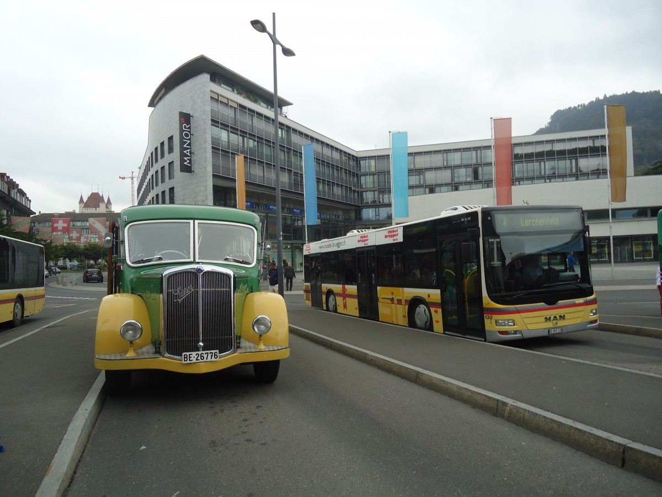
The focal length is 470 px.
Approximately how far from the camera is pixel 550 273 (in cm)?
910

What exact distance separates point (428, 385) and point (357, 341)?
336 centimetres

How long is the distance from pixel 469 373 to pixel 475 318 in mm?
2947

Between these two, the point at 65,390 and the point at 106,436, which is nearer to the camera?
the point at 106,436

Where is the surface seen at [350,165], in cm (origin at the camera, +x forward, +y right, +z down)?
(6831, 287, -1208)

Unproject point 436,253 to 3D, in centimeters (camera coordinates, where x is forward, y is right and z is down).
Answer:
(1058, 240, 12)

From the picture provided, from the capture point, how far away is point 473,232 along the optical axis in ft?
30.6

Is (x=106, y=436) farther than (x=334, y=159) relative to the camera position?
No

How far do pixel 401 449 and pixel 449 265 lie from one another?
6344 mm

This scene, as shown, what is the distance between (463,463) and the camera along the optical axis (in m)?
3.93

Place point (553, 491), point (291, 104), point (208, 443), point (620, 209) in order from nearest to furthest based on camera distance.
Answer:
point (553, 491)
point (208, 443)
point (620, 209)
point (291, 104)

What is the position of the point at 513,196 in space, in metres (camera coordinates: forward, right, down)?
(47.91, 18.72, -5.35)

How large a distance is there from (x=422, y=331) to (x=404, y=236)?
2.60m

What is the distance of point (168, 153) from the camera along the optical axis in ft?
158

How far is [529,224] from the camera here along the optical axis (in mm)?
9227

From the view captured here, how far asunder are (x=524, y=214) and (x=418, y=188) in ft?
192

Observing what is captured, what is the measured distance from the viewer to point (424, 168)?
218 ft

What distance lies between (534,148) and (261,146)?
119 ft

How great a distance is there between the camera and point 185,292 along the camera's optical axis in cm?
563

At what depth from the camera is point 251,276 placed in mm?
7129

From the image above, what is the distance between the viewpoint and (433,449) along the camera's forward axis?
4.25 metres

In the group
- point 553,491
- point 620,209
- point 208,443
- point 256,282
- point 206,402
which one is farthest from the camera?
point 620,209

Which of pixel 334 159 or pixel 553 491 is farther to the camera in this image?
pixel 334 159
